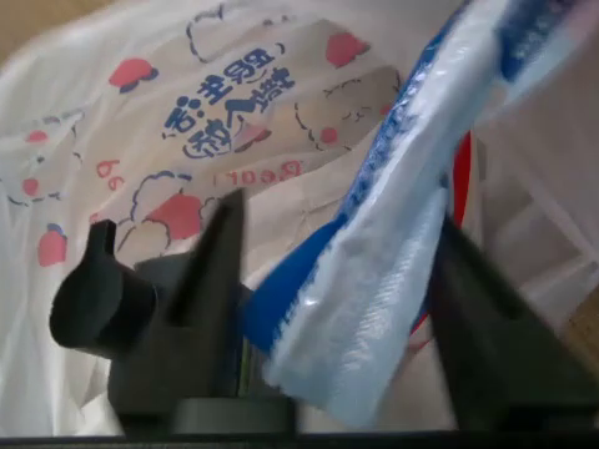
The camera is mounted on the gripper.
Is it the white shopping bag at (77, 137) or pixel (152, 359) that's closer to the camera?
Pixel (152, 359), I think.
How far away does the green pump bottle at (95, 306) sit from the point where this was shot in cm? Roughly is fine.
The green pump bottle at (95, 306) sits about 13 cm away.
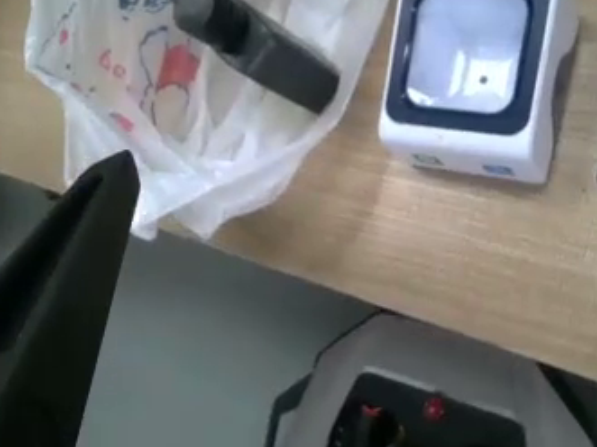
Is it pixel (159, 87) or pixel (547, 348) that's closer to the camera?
Pixel (547, 348), I think.
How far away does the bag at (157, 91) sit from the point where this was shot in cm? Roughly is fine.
The bag at (157, 91) sits about 49 cm away.
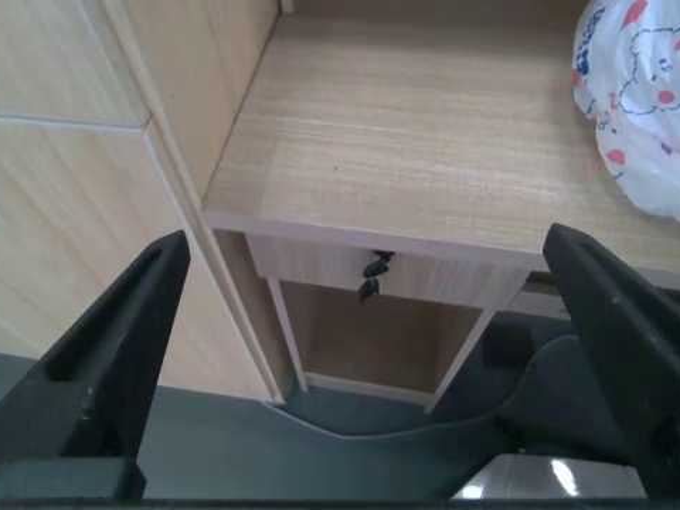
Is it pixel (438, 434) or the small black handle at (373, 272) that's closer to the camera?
The small black handle at (373, 272), I think.
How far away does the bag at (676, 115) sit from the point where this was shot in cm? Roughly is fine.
The bag at (676, 115) sits about 35 cm away.
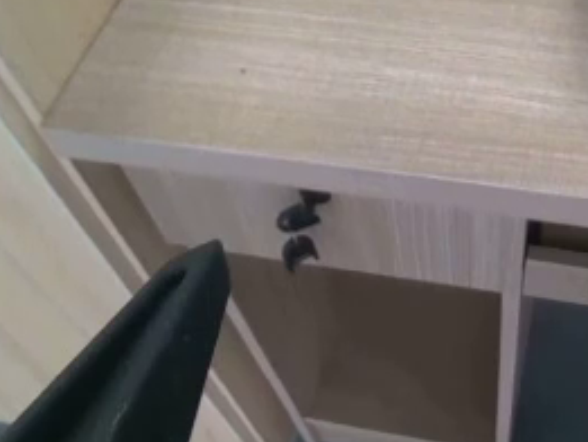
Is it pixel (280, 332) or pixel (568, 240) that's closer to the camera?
Pixel (568, 240), I think.
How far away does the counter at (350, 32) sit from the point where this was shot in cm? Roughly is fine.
The counter at (350, 32) sits about 50 cm away.
